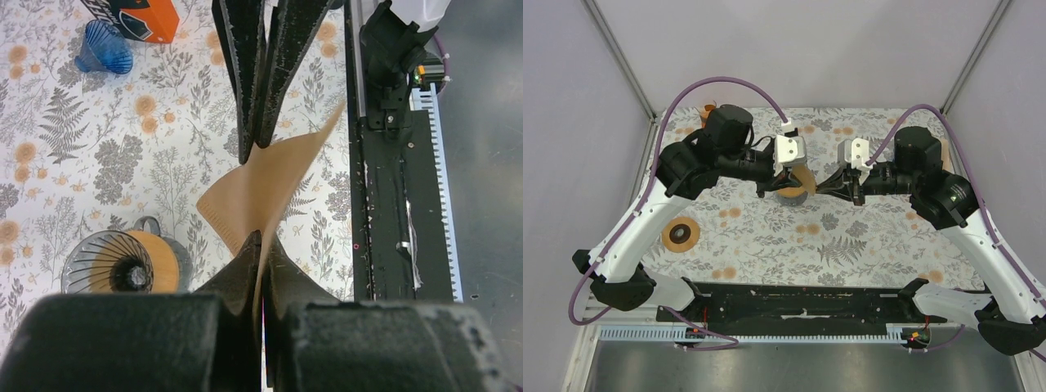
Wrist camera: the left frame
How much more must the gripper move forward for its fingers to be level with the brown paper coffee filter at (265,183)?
1.0 centimeters
